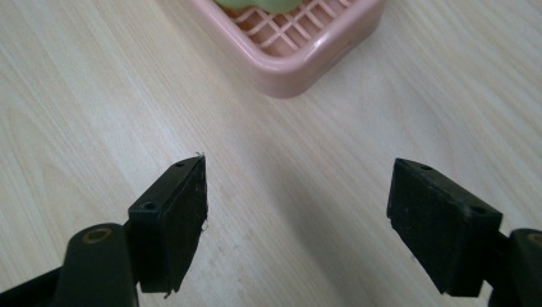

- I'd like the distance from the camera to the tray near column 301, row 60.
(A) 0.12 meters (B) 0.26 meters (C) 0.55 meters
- (A)
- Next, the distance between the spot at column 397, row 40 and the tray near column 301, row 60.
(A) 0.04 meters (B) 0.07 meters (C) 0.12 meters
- (B)
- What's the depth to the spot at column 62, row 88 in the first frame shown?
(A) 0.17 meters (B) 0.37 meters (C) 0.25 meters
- (A)
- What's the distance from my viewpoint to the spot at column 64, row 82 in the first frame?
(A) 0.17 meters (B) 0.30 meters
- (A)
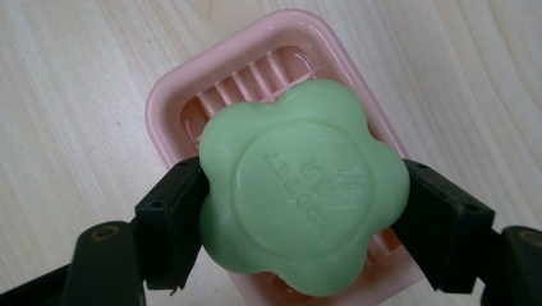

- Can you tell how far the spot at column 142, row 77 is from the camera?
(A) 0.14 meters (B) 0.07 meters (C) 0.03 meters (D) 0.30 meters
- (A)
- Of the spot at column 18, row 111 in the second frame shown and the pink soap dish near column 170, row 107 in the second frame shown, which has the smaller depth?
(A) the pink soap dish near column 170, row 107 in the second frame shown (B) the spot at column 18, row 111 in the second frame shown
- (A)
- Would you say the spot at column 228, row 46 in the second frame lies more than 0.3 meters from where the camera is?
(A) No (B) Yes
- (A)
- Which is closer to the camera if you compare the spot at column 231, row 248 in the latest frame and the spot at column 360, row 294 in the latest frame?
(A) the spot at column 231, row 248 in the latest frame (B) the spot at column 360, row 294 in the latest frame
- (A)
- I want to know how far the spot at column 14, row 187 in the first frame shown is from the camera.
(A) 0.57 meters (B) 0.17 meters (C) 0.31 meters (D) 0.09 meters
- (B)
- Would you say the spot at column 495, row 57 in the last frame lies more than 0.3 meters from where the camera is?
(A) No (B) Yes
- (A)
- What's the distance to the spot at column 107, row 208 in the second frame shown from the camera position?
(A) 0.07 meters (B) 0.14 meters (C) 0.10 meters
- (B)
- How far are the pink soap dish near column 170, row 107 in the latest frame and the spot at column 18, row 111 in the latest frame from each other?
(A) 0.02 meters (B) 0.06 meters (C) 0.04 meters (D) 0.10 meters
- (D)
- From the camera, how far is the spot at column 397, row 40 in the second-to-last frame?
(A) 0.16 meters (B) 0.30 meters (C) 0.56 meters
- (A)
